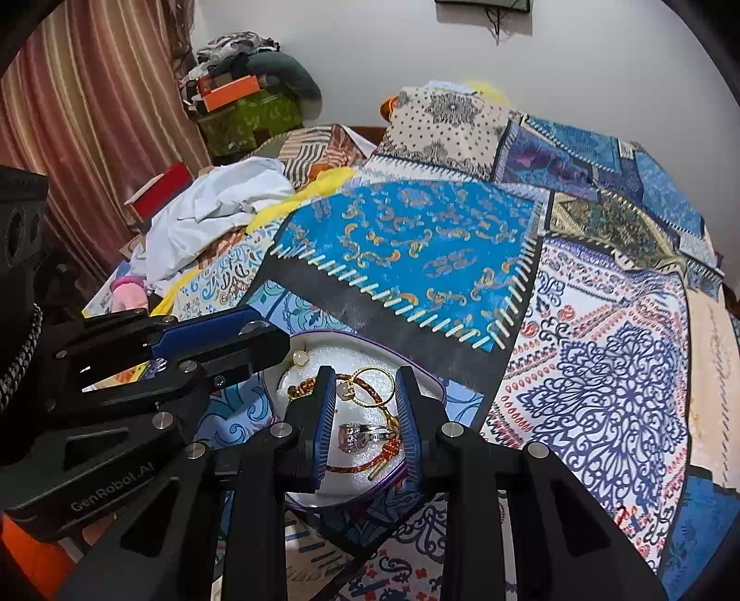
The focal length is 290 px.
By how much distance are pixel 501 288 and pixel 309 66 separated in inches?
65.78

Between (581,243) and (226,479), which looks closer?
(226,479)

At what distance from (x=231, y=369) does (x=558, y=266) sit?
0.807ft

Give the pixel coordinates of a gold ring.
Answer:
[373,386]

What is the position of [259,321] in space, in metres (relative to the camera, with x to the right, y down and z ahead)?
(-0.052, 0.008, 0.141)

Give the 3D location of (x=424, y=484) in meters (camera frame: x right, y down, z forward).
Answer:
(0.017, 0.048, 0.065)

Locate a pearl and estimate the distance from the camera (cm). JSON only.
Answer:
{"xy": [299, 357], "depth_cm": 16.6}

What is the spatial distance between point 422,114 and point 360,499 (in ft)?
1.892

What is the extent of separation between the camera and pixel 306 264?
0.751 ft

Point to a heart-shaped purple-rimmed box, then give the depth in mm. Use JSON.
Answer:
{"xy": [429, 380], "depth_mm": 138}

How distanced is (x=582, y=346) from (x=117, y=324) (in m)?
0.283

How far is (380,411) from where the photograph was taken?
13.8 centimetres

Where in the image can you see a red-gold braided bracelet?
(366, 465)

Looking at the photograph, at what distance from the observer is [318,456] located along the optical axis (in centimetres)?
7.4

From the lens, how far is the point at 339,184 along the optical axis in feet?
1.517

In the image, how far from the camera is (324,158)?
0.819m

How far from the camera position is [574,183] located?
39.2 cm

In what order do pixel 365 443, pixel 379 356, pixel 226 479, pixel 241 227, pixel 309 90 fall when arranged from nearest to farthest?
pixel 226 479 < pixel 365 443 < pixel 379 356 < pixel 241 227 < pixel 309 90

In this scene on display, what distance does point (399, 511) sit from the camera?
116 millimetres

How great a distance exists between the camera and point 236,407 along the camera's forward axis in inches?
6.82

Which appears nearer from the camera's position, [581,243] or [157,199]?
[581,243]

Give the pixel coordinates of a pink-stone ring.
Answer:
(354, 437)
